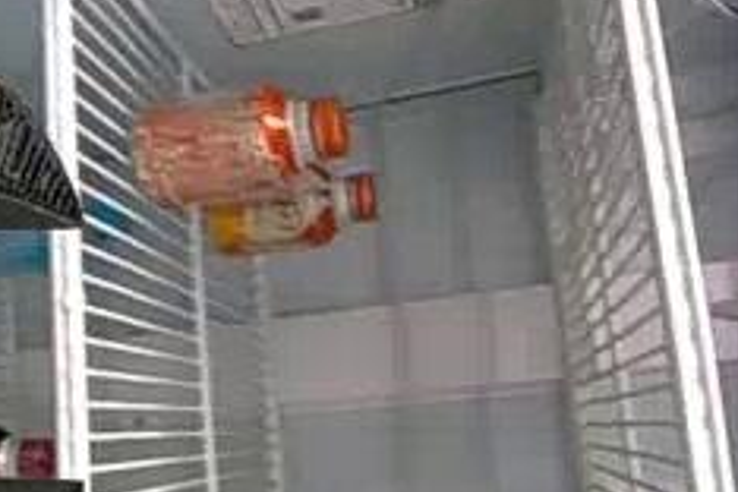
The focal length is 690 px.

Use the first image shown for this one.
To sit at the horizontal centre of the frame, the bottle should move right.
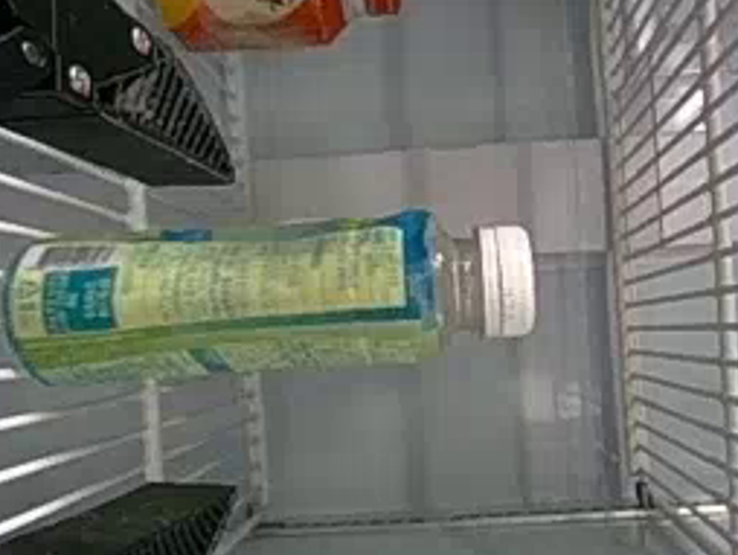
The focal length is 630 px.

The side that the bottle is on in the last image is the left.
